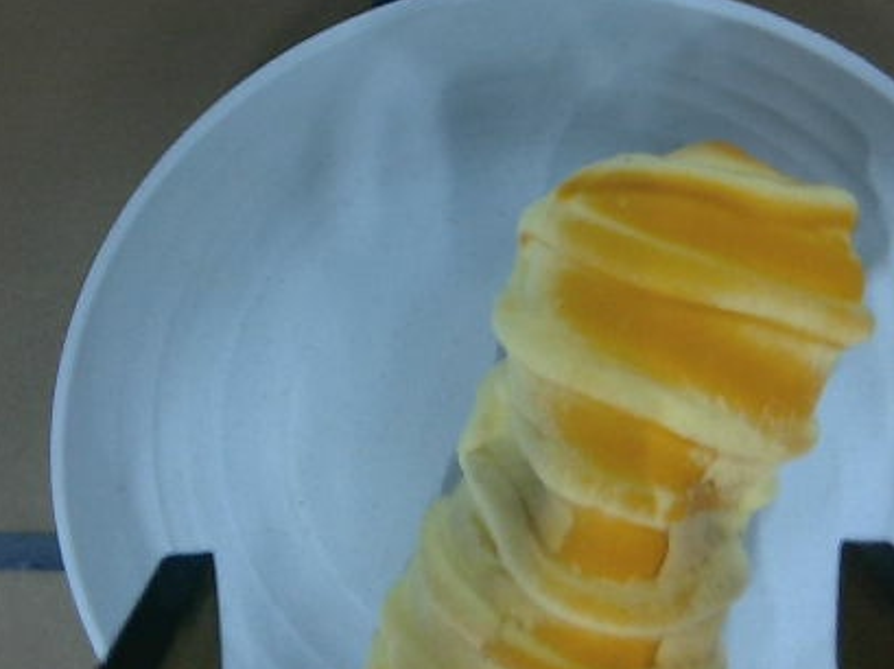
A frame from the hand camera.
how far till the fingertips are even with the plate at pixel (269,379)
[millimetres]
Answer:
About 57mm
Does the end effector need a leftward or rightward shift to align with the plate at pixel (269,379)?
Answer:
Left
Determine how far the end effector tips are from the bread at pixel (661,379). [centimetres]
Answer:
About 3.8cm
